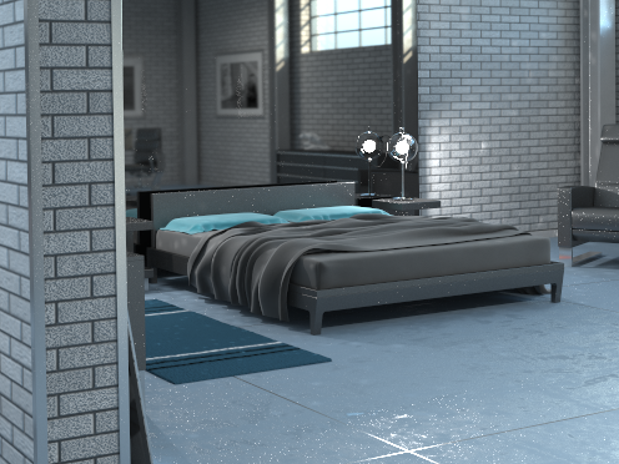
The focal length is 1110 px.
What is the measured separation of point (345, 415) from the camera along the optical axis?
4.78m

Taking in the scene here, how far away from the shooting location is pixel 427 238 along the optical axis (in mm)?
7188

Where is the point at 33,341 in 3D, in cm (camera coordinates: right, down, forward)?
(-84, 34, 336)

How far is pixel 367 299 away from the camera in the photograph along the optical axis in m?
6.54

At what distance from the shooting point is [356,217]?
791 cm

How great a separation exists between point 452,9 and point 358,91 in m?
1.36

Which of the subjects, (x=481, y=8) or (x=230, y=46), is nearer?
(x=230, y=46)

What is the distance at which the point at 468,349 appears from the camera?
6.04 metres

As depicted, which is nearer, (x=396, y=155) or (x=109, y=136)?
(x=109, y=136)

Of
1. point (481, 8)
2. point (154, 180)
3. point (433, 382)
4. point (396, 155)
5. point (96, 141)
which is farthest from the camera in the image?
point (481, 8)

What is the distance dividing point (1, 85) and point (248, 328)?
3.31 m

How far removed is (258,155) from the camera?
8.78 metres

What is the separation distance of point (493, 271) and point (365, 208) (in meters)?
1.86

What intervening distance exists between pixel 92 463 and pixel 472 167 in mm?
7165

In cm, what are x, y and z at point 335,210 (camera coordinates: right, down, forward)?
(19, -17, 858)

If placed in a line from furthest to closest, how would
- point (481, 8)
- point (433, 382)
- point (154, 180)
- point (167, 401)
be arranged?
point (481, 8)
point (154, 180)
point (433, 382)
point (167, 401)

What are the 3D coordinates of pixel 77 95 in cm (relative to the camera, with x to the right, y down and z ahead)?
(-71, -42, 335)

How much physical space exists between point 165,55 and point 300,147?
1.41 m

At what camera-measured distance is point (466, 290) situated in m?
6.94

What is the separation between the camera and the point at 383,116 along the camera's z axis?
942 centimetres

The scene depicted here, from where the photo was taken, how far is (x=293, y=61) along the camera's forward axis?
888 cm

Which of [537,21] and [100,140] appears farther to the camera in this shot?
[537,21]

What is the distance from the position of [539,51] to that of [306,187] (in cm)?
304
